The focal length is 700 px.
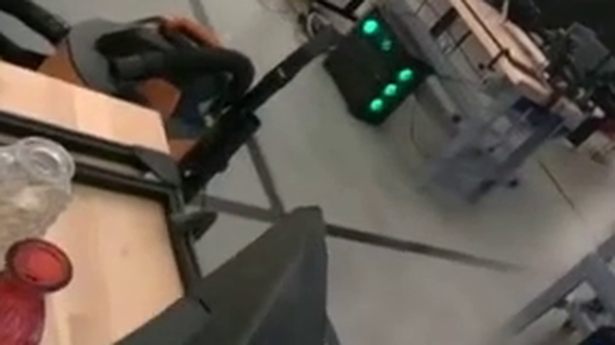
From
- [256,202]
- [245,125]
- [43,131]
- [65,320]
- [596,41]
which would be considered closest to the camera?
[65,320]

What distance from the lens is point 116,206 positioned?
0.910 meters

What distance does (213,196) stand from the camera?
250.5 cm

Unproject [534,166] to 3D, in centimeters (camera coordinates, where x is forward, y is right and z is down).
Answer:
(506.5, 170.7, -4.6)

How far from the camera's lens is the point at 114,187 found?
925mm

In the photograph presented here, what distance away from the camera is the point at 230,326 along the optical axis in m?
0.071

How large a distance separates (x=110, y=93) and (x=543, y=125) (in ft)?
8.690

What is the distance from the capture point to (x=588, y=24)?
383.8cm

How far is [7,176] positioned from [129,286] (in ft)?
1.345

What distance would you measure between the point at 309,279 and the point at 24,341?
0.410m

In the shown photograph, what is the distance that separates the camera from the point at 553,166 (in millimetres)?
5320

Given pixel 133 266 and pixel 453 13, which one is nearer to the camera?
pixel 133 266

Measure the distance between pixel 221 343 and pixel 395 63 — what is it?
3.628 metres

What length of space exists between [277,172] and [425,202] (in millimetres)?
992

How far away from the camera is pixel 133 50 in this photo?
177.1 cm

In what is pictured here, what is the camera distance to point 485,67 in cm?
355.0

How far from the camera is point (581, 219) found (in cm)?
493.1

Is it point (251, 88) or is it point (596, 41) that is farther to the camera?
point (596, 41)

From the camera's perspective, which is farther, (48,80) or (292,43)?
(292,43)

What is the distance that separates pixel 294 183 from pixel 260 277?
110.49 inches

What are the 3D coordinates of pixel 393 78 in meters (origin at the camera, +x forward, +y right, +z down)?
(3.613, 0.452, -0.495)

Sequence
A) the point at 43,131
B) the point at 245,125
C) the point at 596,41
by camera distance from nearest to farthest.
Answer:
the point at 43,131 → the point at 245,125 → the point at 596,41

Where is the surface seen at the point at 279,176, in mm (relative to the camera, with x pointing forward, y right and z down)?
(2858, -99, 13)
